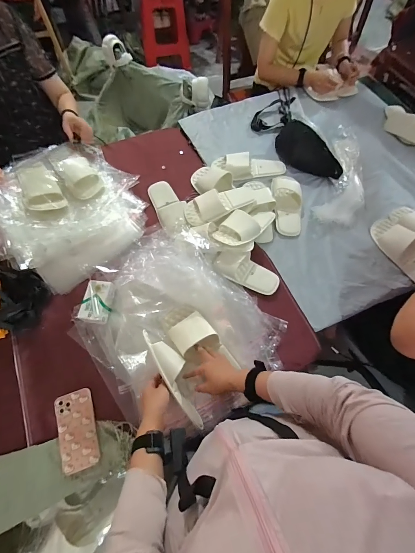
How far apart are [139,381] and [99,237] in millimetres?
430

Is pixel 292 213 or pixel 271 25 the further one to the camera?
pixel 271 25

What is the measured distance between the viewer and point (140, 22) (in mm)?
1743

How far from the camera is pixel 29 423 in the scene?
0.606 meters

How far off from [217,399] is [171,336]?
0.611ft

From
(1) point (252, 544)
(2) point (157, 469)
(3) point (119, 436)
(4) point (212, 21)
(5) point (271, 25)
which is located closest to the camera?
(1) point (252, 544)

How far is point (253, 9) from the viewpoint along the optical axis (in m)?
1.172

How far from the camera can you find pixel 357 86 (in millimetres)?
1057

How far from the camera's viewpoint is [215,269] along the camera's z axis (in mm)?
781

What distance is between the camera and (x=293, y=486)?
0.794ft

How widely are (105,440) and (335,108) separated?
1.324m

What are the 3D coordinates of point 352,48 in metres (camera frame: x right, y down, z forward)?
(0.821, -1.289, 1.520)

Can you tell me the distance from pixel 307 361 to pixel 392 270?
0.393m

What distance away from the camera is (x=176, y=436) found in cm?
48.6

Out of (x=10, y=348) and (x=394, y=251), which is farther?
(x=394, y=251)

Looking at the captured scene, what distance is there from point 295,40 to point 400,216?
82.0 centimetres

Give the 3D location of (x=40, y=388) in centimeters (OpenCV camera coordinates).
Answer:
(-39.5, 26.4, 63.4)

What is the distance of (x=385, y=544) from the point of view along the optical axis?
171 millimetres

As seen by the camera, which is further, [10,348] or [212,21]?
[212,21]

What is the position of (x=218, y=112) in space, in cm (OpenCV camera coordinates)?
(4.2, -64.5, 105.5)

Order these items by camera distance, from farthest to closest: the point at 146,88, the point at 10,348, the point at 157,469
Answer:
the point at 146,88
the point at 10,348
the point at 157,469

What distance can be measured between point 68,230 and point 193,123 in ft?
2.076

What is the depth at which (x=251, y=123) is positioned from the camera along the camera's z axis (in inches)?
40.12
